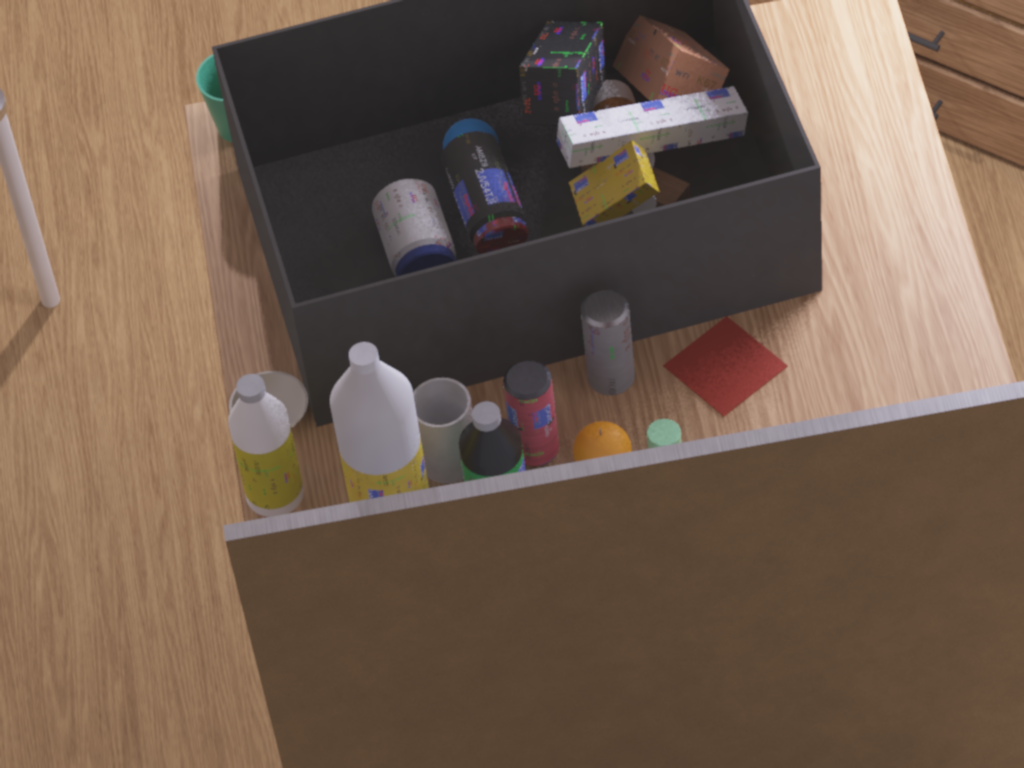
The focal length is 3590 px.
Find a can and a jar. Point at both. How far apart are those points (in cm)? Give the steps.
Can: pixel (608, 342), depth ≈ 395.9 cm
Jar: pixel (412, 227), depth ≈ 410.9 cm
Difference in the image plane ≈ 25.8 cm
Depth difference = 410.9 − 395.9 = 15.0 cm
Total distance = √(difference in the image plane² + depth difference²) = √(25.8² + 15.0²) = 29.8 cm
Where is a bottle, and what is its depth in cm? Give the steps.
Pixel: (265, 449)
Edges: (235, 451), (292, 438)
Apparent size = √((292 − 235)² + (451 − 438)²) = 58 px
True size ≈ 6.3 cm
Depth = focal length × true size ÷ apparent size = 3590 × 6.3 ÷ 58 = 389.9 cm
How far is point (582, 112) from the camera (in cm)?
411.9
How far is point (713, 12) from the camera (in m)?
4.290
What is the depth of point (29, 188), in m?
5.533
